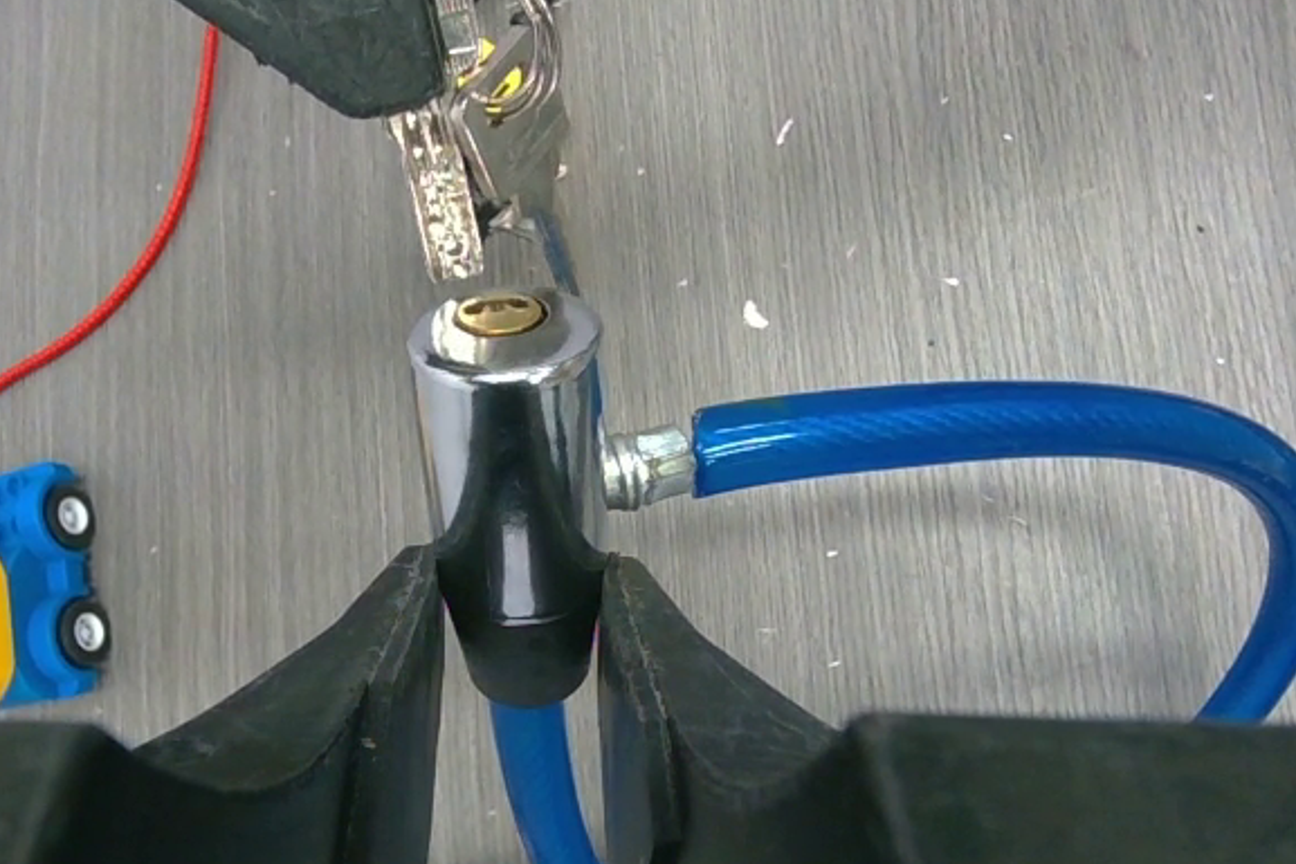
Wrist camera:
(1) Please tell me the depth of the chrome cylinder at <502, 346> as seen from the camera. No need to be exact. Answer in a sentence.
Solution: From where the picture was taken, the chrome cylinder at <502, 346> is about 12 cm away.
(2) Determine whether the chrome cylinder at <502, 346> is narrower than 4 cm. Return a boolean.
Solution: True
